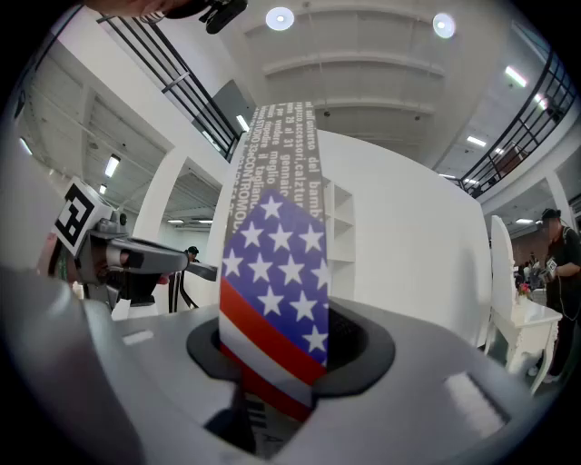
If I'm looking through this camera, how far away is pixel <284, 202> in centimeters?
Roughly 8.0 centimeters
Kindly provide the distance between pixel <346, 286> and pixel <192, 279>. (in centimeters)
Roughly 140.6 centimeters
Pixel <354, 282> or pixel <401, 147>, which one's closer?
Pixel <354, 282>
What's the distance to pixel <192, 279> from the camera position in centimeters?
Roughly 107.7 centimeters
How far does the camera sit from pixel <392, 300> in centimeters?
Roughly 97.4 centimeters
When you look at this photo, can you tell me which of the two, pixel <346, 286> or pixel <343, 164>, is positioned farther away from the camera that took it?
Pixel <343, 164>
